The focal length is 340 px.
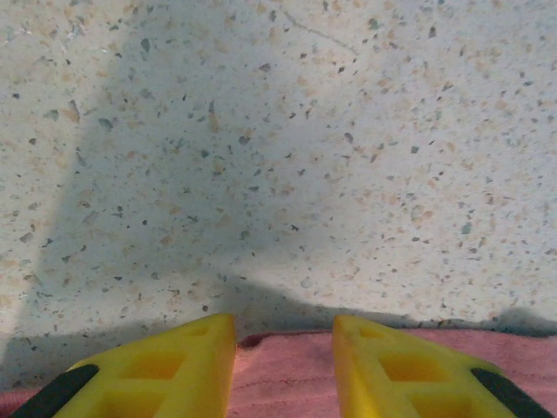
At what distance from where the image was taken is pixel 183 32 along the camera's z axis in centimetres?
10.0

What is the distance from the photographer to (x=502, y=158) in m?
0.128

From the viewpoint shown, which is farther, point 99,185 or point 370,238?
point 370,238

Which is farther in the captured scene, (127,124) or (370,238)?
(370,238)

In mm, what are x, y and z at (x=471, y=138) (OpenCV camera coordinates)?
(71, -26, 124)

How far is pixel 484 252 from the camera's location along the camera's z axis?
0.133m

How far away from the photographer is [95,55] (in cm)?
9.6

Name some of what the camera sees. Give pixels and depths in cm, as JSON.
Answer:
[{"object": "salmon-pink t-shirt", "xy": [287, 374], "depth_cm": 11.6}]

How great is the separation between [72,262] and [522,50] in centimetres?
17.1

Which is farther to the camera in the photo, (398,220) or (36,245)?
(398,220)

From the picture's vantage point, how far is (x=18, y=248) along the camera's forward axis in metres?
0.100

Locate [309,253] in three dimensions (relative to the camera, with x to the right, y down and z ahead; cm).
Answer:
(1.1, 1.6, 11.8)

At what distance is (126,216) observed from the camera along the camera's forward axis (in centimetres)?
10.5

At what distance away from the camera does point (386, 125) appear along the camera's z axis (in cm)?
11.7

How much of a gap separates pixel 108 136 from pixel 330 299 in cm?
9.1

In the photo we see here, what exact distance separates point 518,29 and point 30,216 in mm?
175

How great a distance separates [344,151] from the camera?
115 millimetres

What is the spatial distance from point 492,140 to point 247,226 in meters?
0.096
